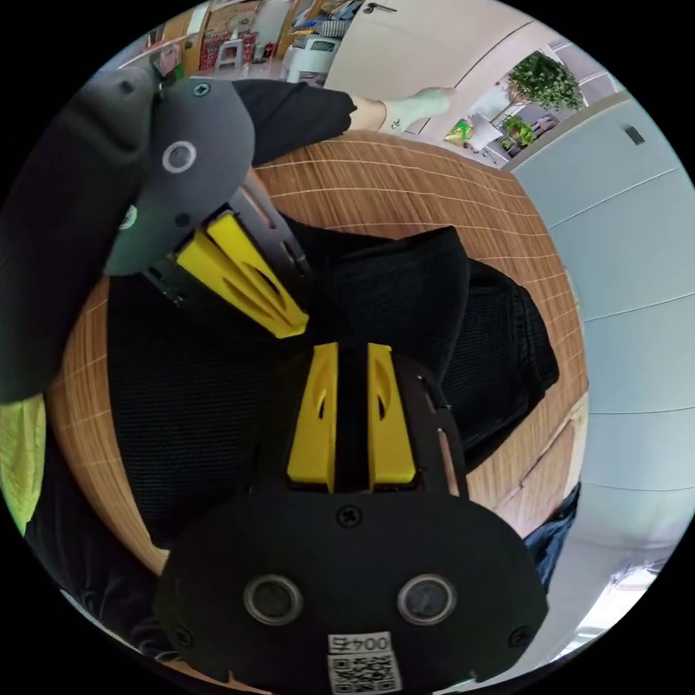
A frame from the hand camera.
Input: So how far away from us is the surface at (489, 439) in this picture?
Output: Roughly 0.229 m.
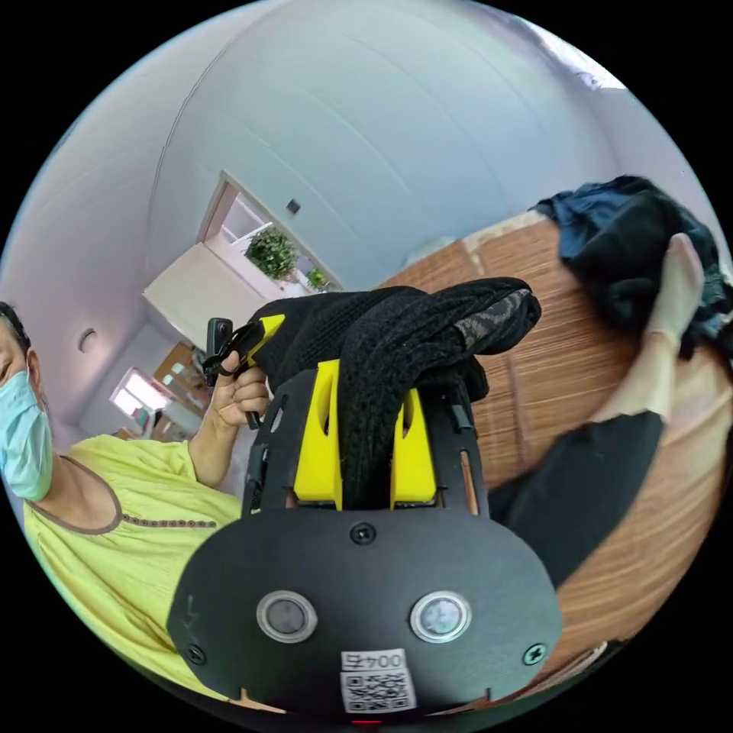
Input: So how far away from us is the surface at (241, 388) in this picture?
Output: Roughly 0.262 m.
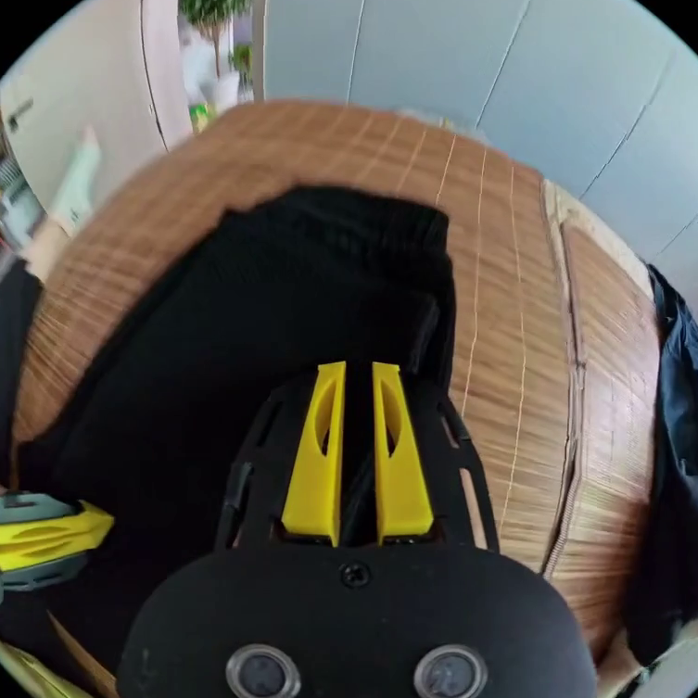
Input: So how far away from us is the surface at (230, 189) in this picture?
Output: Roughly 0.336 m.
